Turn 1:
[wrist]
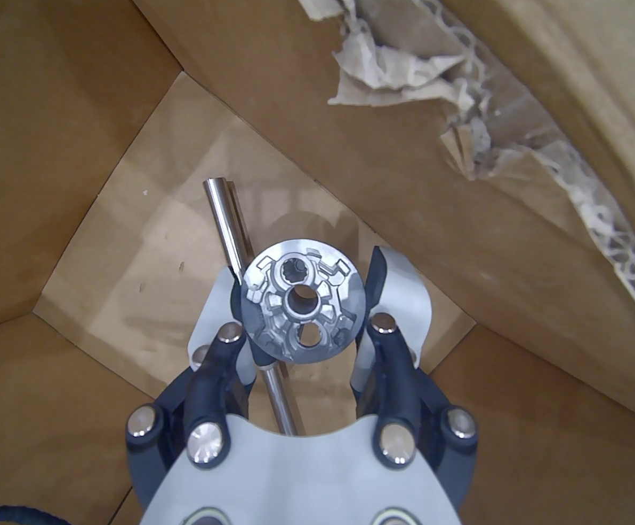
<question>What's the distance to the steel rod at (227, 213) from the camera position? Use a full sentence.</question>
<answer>The range from the camera to the steel rod at (227, 213) is 6.6 in.</answer>
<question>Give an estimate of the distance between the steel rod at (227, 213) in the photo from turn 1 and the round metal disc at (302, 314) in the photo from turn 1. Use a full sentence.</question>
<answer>From the steel rod at (227, 213) in the photo from turn 1 to the round metal disc at (302, 314) in the photo from turn 1 it is 3.8 in.</answer>
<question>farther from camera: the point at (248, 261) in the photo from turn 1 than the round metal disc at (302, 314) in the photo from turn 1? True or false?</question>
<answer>true</answer>
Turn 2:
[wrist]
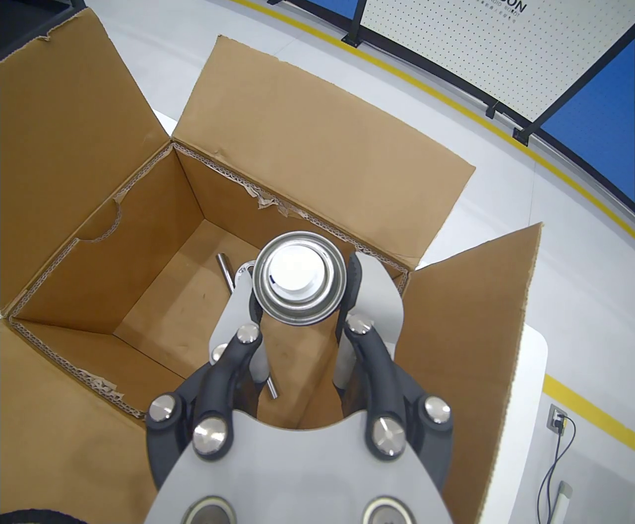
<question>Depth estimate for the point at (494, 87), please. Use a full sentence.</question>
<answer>The distance from the camera to the point at (494, 87) is 59.7 in.</answer>
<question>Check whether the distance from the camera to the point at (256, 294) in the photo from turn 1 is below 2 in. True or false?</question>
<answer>false</answer>
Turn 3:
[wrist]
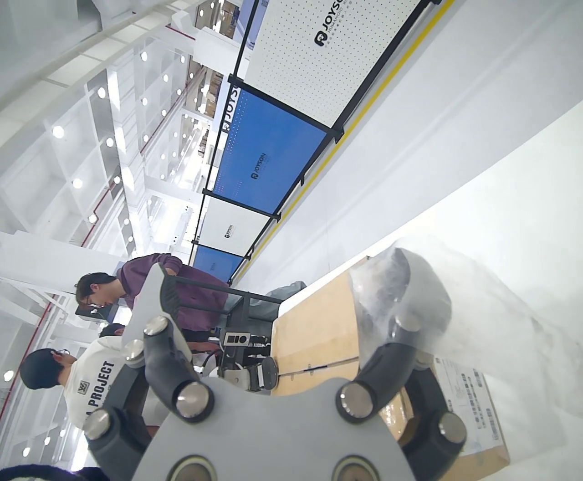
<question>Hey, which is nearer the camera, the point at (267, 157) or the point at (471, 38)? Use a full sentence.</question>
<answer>Between the point at (267, 157) and the point at (471, 38), the one that comes first in depth is the point at (471, 38).</answer>
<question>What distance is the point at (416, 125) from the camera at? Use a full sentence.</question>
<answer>In this image, the depth of the point at (416, 125) is roughly 52.0 in.</answer>
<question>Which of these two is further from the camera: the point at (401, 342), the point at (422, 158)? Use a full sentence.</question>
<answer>Looking at the point at (401, 342) and the point at (422, 158), the one further back is the point at (422, 158).</answer>
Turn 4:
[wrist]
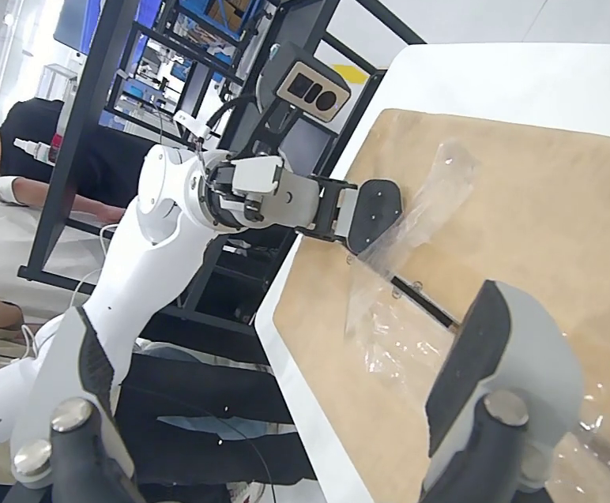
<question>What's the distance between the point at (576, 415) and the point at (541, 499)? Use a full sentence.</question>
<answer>Measured in 3D, the distance from the point at (576, 415) to the point at (541, 499) is 0.8 in.</answer>
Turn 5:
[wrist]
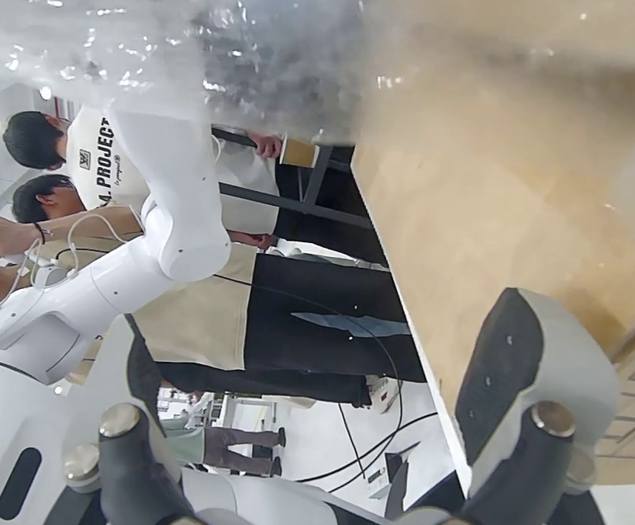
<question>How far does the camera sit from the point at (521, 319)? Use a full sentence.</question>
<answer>The distance between the lens and the point at (521, 319) is 3.5 in.</answer>
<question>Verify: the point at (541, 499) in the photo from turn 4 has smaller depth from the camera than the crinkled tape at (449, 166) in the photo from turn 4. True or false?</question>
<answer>true</answer>
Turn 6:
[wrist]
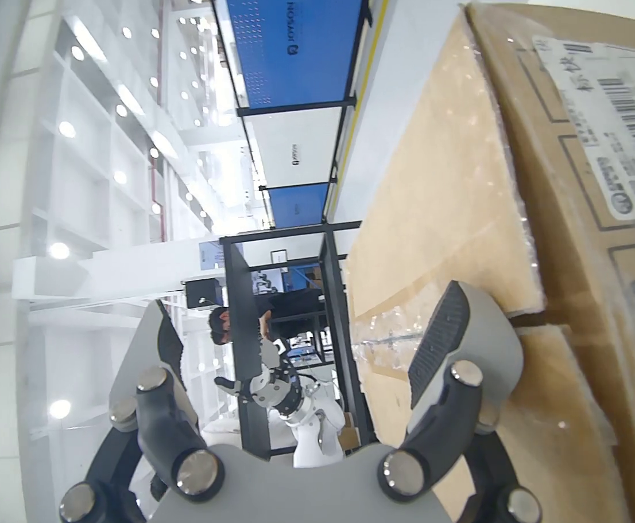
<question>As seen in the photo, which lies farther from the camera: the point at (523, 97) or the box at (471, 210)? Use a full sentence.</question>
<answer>Between the point at (523, 97) and the box at (471, 210), the greater distance from the camera belongs to the box at (471, 210).</answer>
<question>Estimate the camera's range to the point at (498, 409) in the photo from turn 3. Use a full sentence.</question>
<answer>The scene depth at the point at (498, 409) in the photo from turn 3 is 9.3 in.</answer>
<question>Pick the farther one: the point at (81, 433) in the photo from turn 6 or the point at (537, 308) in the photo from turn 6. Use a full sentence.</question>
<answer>Of the point at (81, 433) in the photo from turn 6 and the point at (537, 308) in the photo from turn 6, the one farther from the camera is the point at (81, 433) in the photo from turn 6.</answer>
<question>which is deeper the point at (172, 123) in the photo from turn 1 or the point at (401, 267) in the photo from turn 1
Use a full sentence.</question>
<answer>Of the point at (172, 123) in the photo from turn 1 and the point at (401, 267) in the photo from turn 1, the more distant from the viewpoint is the point at (172, 123) in the photo from turn 1.</answer>
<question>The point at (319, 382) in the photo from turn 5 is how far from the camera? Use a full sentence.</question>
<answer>The z-distance from the camera to the point at (319, 382) in the photo from turn 5 is 48.9 in.</answer>
